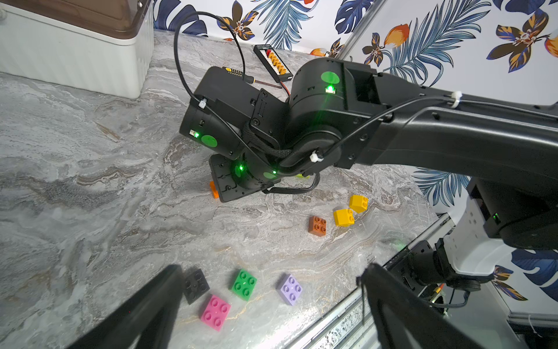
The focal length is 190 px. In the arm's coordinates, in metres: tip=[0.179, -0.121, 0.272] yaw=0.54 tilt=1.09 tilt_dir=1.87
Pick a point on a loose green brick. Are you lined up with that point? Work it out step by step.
Loose green brick: at (244, 284)
Where the gripper would land if it went straight down: (206, 291)
Error right in the picture ~ 0.057 m
Error up in the picture ~ 0.009 m
Picture right, in the arm's axes = (cos(yaw), sin(yaw)) = (cos(0.54), sin(0.54)) = (0.858, 0.514)
Picture up, in the arm's axes = (-sin(yaw), cos(yaw)) = (-0.514, 0.858)
Move = error right * picture right + error up * picture up = 0.057 * (0.858, 0.514) + 0.009 * (-0.514, 0.858) = (0.044, 0.037) m
Goal = tip + move = (0.179, -0.121) + (0.044, 0.037) = (0.223, -0.084) m
Distance to move = sqrt(0.044**2 + 0.037**2) = 0.057 m
Lined up (within 0.02 m)? 0.057 >= 0.02, so no
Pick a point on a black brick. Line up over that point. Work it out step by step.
Black brick: at (196, 286)
Where the gripper would land if it went straight down: (206, 291)
Error right in the picture ~ -0.015 m
Error up in the picture ~ 0.006 m
Picture right, in the arm's axes = (cos(yaw), sin(yaw)) = (cos(0.54), sin(0.54)) = (0.858, 0.514)
Picture up, in the arm's axes = (-sin(yaw), cos(yaw)) = (-0.514, 0.858)
Move = error right * picture right + error up * picture up = -0.015 * (0.858, 0.514) + 0.006 * (-0.514, 0.858) = (-0.016, -0.003) m
Goal = tip + move = (0.179, -0.121) + (-0.016, -0.003) = (0.163, -0.124) m
Distance to move = sqrt((-0.016)**2 + (-0.003)**2) = 0.016 m
Lined up before the move (within 0.02 m)? 0.016 < 0.02, so yes
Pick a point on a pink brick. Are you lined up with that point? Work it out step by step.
Pink brick: at (215, 312)
Where the gripper would land if it went straight down: (206, 291)
Error right in the picture ~ 0.017 m
Error up in the picture ~ -0.024 m
Picture right, in the arm's axes = (cos(yaw), sin(yaw)) = (cos(0.54), sin(0.54)) = (0.858, 0.514)
Picture up, in the arm's axes = (-sin(yaw), cos(yaw)) = (-0.514, 0.858)
Move = error right * picture right + error up * picture up = 0.017 * (0.858, 0.514) + (-0.024) * (-0.514, 0.858) = (0.027, -0.012) m
Goal = tip + move = (0.179, -0.121) + (0.027, -0.012) = (0.206, -0.133) m
Distance to move = sqrt(0.027**2 + (-0.012)**2) = 0.030 m
Lined up (within 0.02 m)? 0.030 >= 0.02, so no
